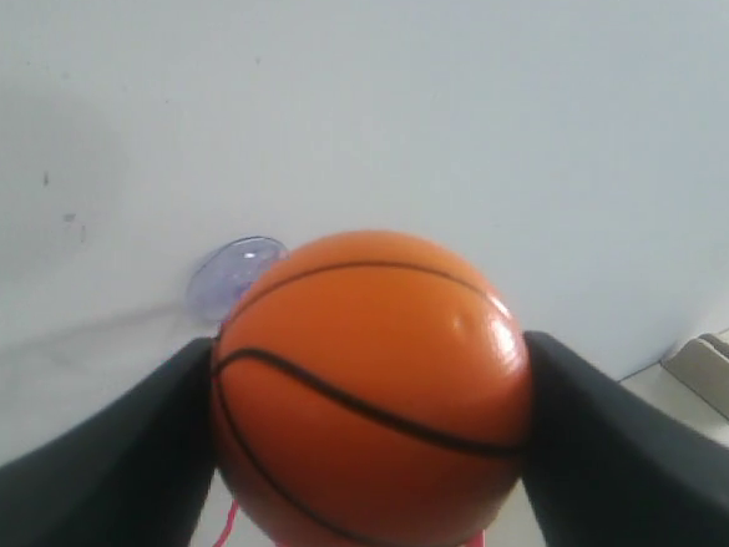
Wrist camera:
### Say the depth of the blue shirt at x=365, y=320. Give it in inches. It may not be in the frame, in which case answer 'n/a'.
n/a

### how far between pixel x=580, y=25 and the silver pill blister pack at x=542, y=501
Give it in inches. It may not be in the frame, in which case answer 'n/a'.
n/a

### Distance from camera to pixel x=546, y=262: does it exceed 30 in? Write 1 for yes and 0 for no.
0

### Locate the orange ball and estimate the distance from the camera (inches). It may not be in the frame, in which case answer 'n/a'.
x=370, y=395, 3.8 in

